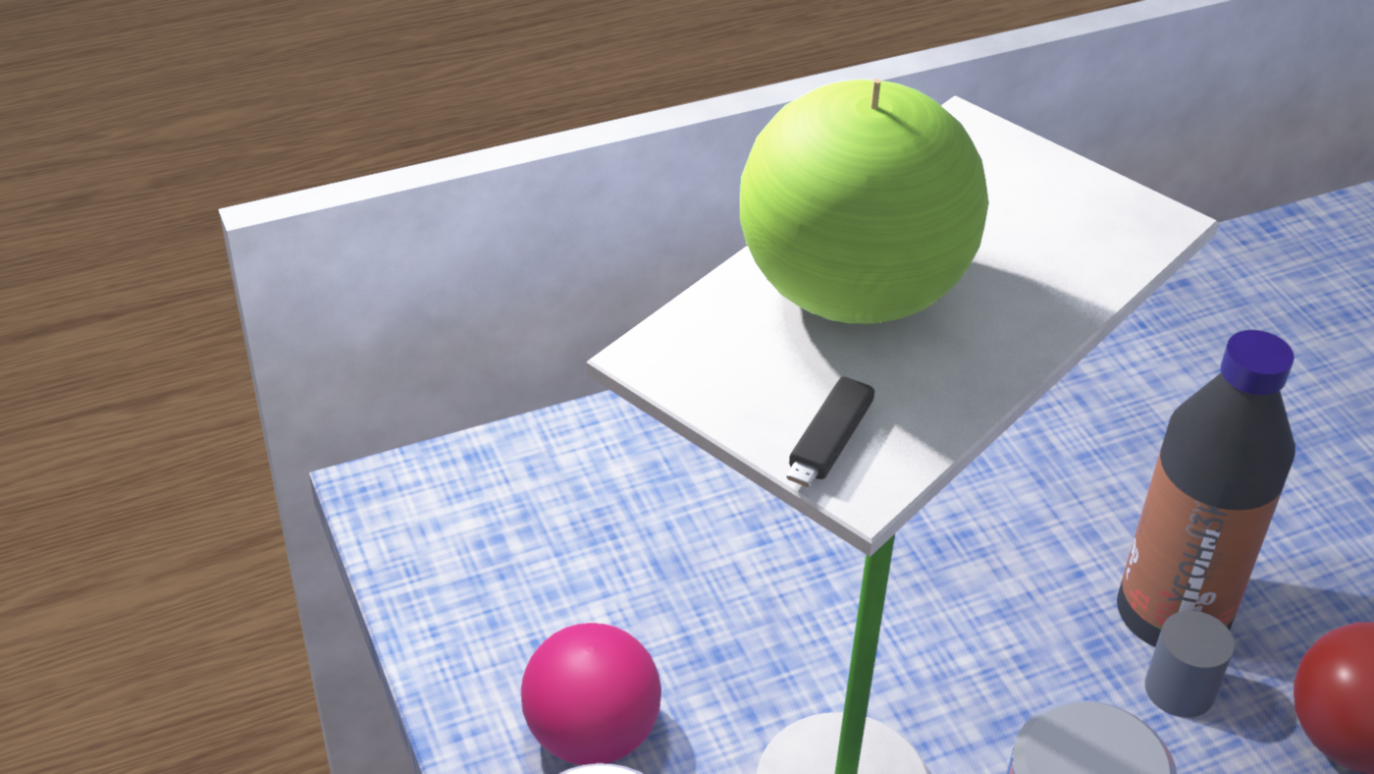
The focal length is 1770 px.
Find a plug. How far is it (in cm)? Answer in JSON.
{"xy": [829, 431], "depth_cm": 56.2}
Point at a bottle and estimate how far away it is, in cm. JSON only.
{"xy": [1212, 491], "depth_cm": 82.9}
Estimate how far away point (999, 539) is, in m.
0.96
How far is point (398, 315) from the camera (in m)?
1.05
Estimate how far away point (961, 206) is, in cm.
56.8
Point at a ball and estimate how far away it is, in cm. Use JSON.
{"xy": [591, 693], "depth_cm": 80.8}
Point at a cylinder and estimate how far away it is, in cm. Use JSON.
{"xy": [1189, 664], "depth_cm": 85.3}
